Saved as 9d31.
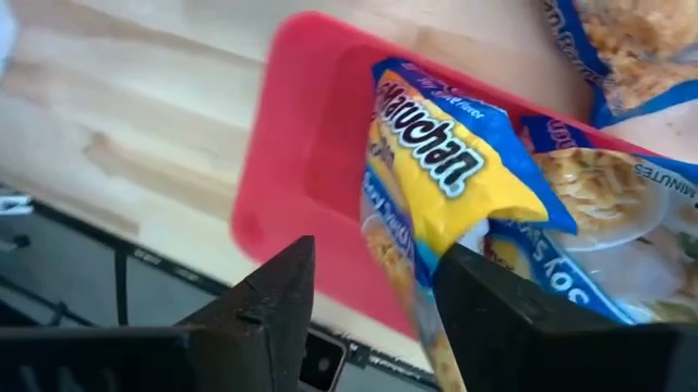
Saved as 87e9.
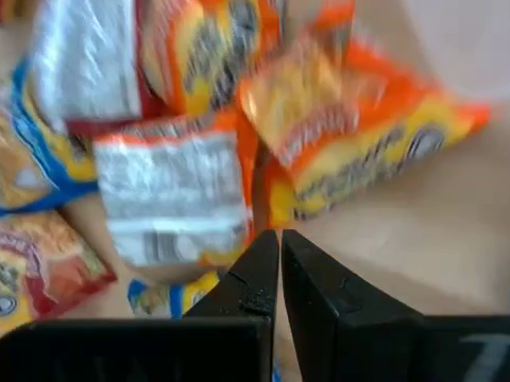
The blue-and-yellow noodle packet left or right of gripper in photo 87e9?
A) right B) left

B

